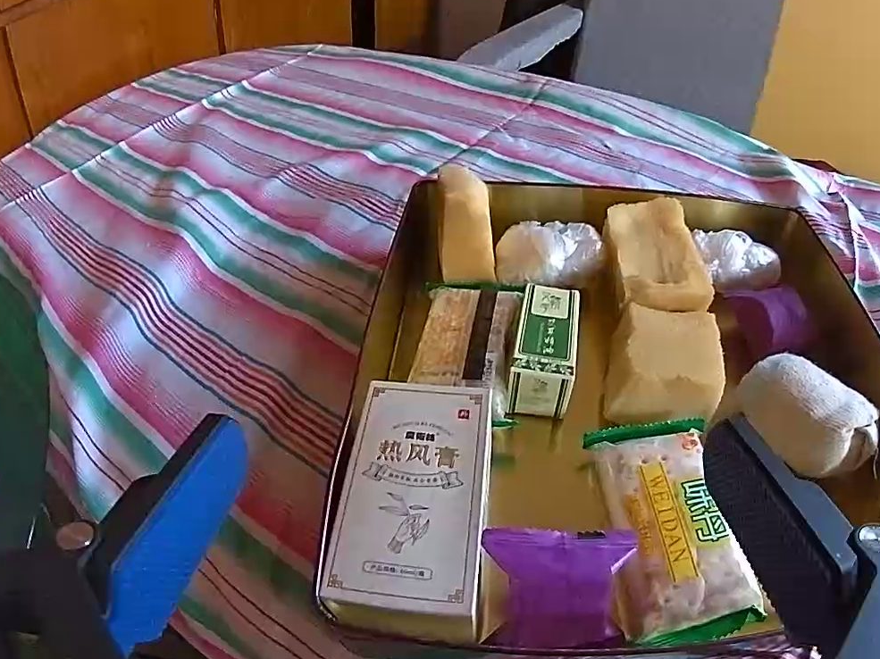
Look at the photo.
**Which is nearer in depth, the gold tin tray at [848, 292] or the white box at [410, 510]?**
the white box

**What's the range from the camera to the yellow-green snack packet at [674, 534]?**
19 centimetres

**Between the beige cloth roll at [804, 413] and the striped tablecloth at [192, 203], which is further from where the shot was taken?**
the striped tablecloth

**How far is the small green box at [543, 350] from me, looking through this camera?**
27 centimetres

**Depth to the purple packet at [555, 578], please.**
16 centimetres

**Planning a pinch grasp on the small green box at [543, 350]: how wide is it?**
3 centimetres

